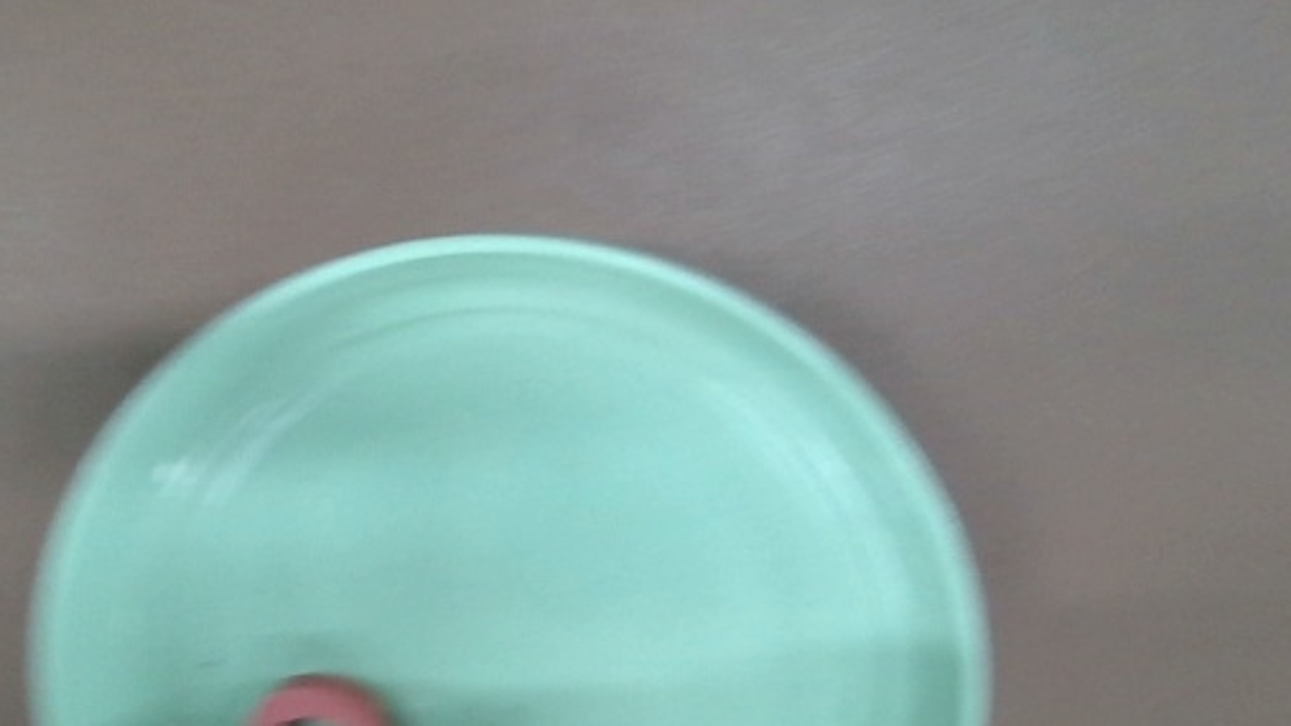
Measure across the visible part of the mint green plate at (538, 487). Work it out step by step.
True size ≈ 19.1 cm
Edge pixels: (35, 618), (976, 590)
Apparent size = sqrt((976 - 35)^2 + (618 - 590)^2) = 941 px
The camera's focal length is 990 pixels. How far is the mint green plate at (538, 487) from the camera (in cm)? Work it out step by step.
Depth = focal length * true size / apparent size = 990 * 19.1 / 941 = 20.1 cm
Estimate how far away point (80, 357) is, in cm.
21.5
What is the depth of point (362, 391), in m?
0.212
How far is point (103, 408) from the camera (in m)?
0.218
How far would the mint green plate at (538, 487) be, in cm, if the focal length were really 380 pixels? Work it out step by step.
Depth = focal length * true size / apparent size = 380 * 19.1 / 941 = 7.7 cm
